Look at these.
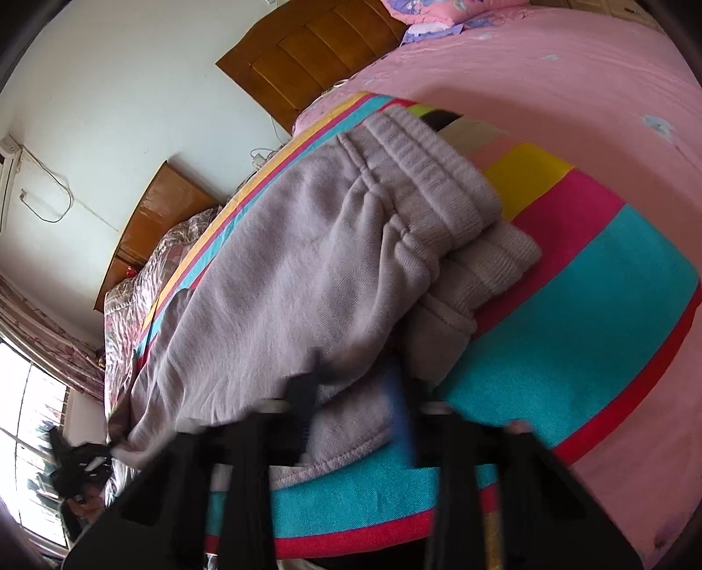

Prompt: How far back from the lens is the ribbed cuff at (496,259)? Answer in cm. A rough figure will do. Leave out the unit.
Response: 12

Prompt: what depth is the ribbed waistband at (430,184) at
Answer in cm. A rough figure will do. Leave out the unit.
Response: 13

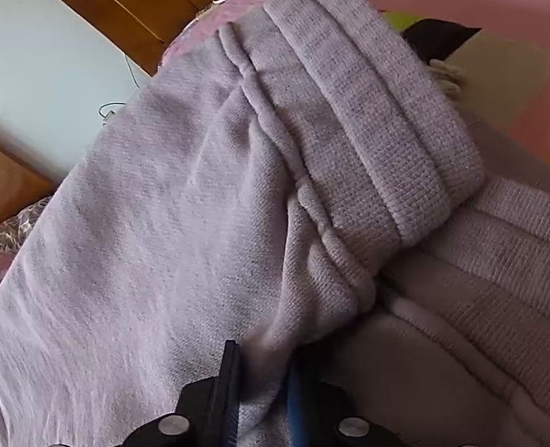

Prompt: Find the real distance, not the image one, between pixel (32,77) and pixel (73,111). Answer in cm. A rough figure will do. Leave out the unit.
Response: 23

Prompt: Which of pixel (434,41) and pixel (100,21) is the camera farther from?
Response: pixel (100,21)

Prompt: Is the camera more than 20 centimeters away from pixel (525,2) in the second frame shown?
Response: yes

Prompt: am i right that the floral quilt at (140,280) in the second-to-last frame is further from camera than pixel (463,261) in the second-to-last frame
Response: yes

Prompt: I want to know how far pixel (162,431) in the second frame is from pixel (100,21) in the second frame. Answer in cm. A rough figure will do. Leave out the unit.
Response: 143

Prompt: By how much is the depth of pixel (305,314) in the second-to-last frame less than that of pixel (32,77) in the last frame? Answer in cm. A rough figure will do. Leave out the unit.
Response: 104

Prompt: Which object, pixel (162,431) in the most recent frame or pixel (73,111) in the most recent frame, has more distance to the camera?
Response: pixel (73,111) in the most recent frame

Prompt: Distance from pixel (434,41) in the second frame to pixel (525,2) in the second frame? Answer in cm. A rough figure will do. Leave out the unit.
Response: 26

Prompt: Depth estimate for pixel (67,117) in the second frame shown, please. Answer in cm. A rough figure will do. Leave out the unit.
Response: 134

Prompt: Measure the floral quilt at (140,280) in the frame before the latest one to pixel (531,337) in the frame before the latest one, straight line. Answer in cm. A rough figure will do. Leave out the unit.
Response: 194

